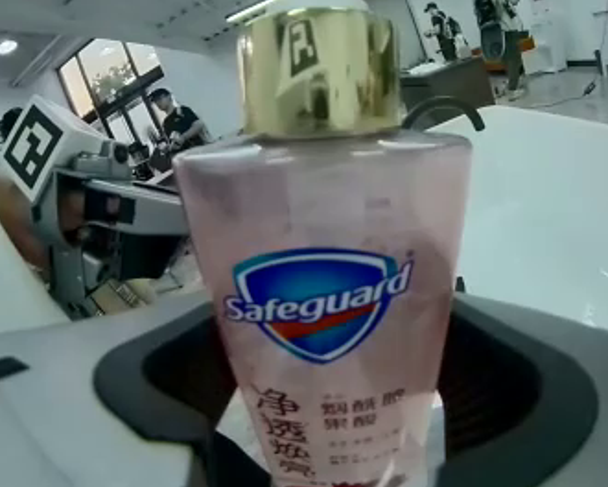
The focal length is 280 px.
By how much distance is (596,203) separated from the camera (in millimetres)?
368

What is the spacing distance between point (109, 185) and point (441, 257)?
8.58 inches

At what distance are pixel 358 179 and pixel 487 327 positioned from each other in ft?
0.194

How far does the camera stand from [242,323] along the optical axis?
8.4 cm

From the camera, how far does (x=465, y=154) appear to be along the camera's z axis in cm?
6.4

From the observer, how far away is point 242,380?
0.337 feet

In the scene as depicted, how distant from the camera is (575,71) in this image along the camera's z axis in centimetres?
215.2

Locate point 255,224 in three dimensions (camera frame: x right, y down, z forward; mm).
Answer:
(-12, -4, 67)

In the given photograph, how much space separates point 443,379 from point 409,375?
2.3cm

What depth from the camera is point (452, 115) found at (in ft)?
5.266

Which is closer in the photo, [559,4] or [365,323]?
[365,323]

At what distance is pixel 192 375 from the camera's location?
0.289ft

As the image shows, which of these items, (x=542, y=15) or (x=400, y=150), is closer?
(x=400, y=150)

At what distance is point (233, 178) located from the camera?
0.064 metres

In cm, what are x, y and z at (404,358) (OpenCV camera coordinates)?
(3.0, 3.8, 8.7)

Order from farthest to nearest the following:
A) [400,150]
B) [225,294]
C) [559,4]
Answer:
[559,4]
[225,294]
[400,150]

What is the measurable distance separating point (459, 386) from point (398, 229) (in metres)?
0.069
